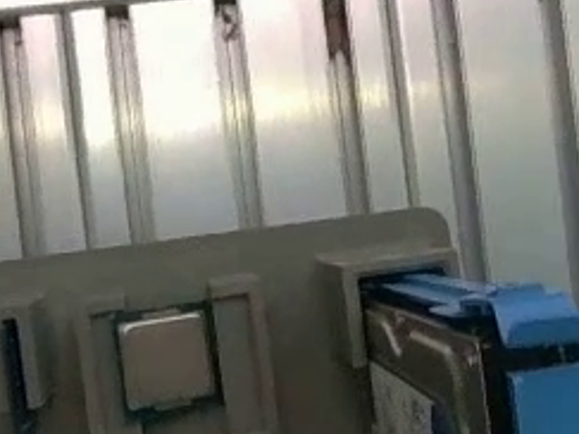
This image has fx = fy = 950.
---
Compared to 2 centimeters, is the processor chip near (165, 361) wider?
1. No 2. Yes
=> 2. Yes
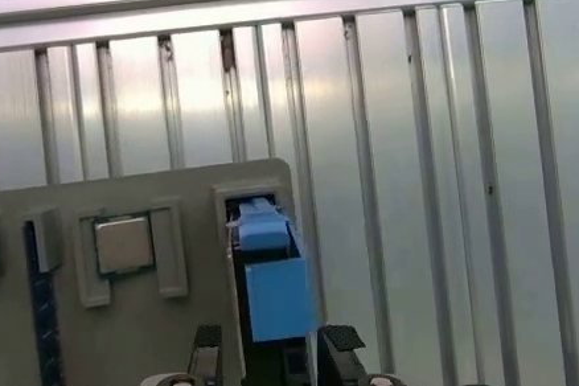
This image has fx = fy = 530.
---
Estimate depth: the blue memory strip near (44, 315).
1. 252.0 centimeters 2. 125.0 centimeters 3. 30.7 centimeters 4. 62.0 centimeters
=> 3. 30.7 centimeters
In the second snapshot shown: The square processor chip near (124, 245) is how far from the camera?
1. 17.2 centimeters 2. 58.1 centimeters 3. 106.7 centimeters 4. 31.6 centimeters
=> 4. 31.6 centimeters
